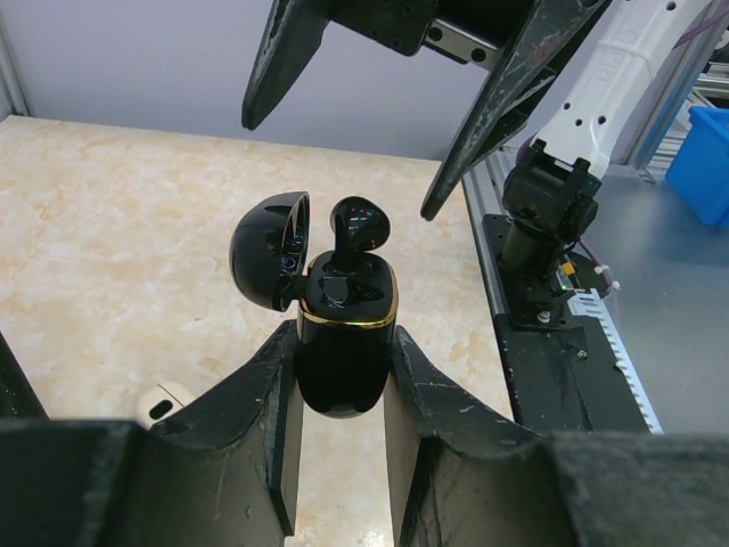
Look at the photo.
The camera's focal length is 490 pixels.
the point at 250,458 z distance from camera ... 6 centimetres
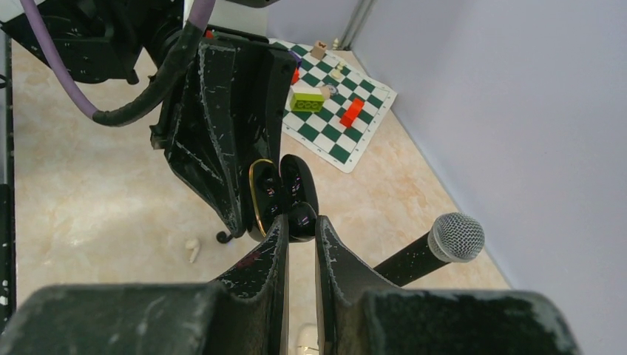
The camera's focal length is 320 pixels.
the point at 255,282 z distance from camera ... 8 centimetres
